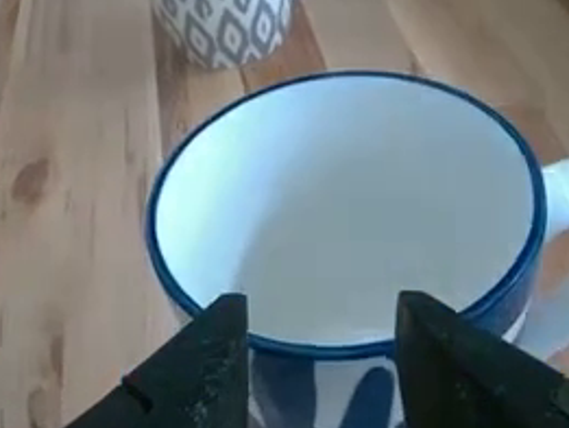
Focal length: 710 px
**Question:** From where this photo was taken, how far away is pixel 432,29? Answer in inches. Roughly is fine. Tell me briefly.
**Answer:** Pixel 432,29 appears at a camera distance of 14 inches.

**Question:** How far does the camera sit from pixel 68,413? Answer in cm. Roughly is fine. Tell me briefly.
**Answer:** Pixel 68,413 appears at a camera distance of 25 centimetres.

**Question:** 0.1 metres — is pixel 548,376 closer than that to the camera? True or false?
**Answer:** true

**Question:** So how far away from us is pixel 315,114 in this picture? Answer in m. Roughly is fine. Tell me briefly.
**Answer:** Pixel 315,114 sits 0.18 metres from the camera.

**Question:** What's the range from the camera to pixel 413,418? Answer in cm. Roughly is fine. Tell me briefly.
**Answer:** In camera coordinates, pixel 413,418 has a depth of 10 centimetres.

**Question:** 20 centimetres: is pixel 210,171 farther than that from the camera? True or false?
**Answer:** false

